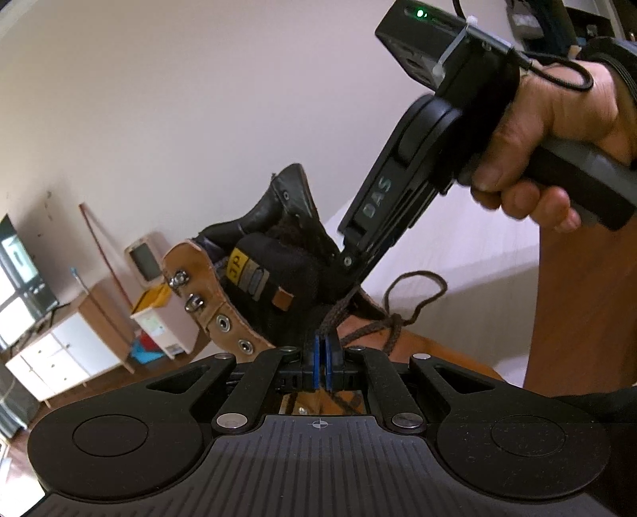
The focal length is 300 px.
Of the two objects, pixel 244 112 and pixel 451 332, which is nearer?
pixel 451 332

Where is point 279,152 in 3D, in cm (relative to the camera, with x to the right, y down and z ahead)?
(-22.6, -62.0, 161.2)

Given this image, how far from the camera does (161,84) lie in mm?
1285

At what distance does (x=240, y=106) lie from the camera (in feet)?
4.763

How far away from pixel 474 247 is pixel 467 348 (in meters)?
0.157

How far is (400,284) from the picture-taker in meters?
0.348

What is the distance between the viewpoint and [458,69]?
0.094 m

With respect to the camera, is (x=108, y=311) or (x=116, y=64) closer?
(x=116, y=64)

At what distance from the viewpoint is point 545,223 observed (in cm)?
11.5

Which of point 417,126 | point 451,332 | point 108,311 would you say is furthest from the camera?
point 108,311

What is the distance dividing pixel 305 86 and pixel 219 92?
0.480 m

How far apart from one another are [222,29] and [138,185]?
1028 millimetres

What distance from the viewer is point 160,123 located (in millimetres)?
1382

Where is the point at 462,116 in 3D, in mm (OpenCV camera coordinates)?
(58, -59, 101)

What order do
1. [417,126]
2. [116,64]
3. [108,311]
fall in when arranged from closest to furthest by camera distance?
[417,126], [116,64], [108,311]

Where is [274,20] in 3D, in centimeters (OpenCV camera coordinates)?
(-24.8, -135.7, 125.7)

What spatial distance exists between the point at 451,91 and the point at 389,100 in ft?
5.878

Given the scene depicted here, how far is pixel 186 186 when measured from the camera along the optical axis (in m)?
1.573

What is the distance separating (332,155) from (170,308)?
131.5cm

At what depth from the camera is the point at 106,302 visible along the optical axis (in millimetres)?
1662

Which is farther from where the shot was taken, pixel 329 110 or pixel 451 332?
pixel 329 110

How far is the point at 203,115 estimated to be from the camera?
4.681ft

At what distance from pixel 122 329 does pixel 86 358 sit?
35.8cm
